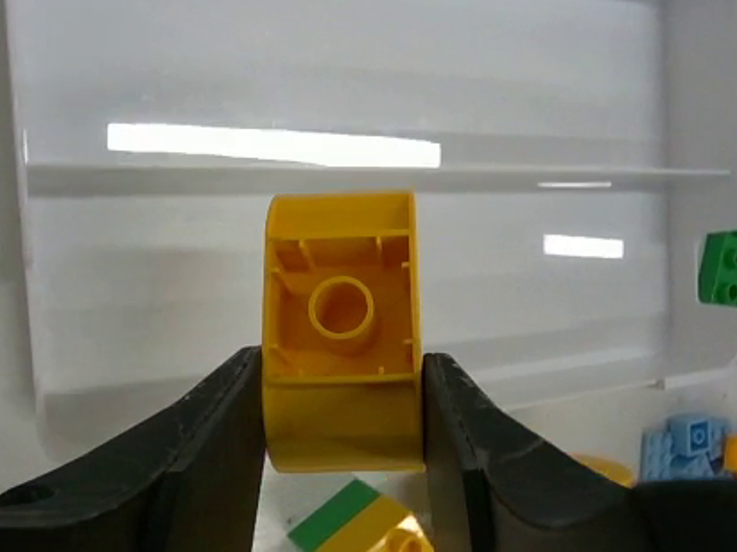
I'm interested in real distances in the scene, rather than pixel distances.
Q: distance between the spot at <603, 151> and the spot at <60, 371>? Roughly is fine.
roughly 9 inches
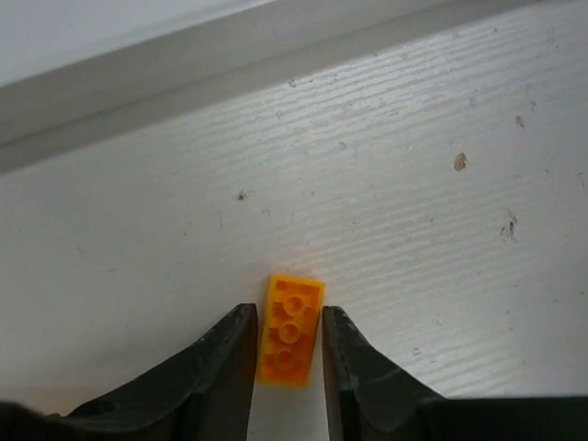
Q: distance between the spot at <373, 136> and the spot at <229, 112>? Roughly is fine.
roughly 2 inches
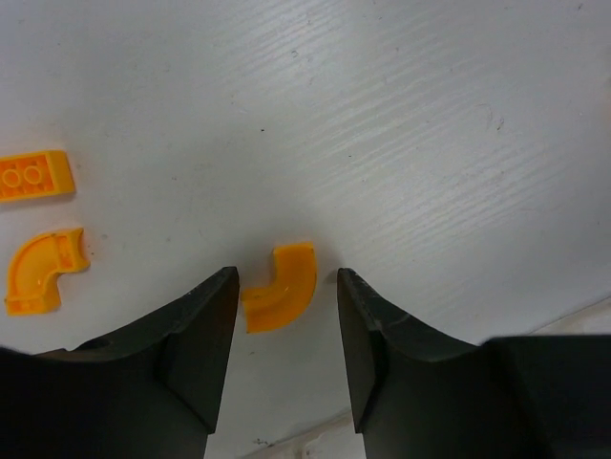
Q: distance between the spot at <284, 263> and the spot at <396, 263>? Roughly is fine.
roughly 2 inches
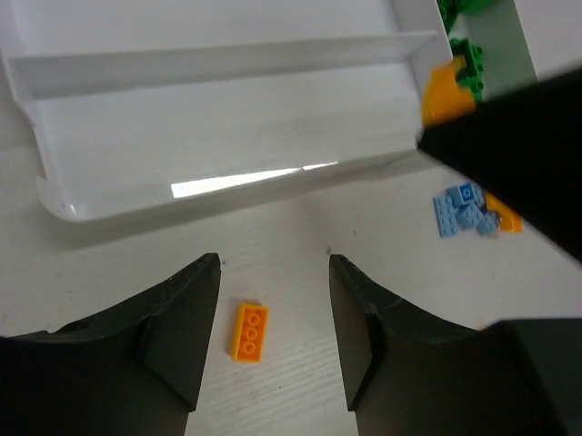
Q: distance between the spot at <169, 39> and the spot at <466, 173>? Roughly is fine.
roughly 7 inches
